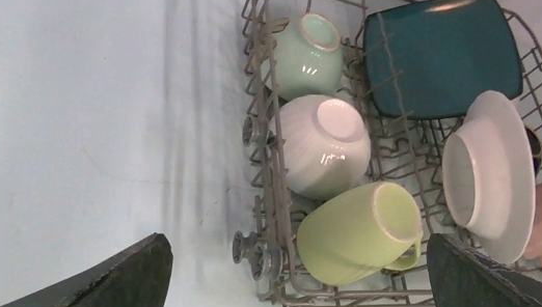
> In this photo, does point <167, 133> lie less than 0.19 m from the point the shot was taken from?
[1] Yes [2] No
2
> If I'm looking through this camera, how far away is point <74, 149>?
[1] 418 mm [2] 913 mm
1
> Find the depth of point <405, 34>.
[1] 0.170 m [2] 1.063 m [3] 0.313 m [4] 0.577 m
4
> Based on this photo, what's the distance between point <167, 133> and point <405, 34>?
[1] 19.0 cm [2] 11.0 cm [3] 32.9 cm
3
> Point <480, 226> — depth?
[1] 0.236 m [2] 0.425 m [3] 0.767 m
2
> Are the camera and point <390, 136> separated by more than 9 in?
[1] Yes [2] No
1
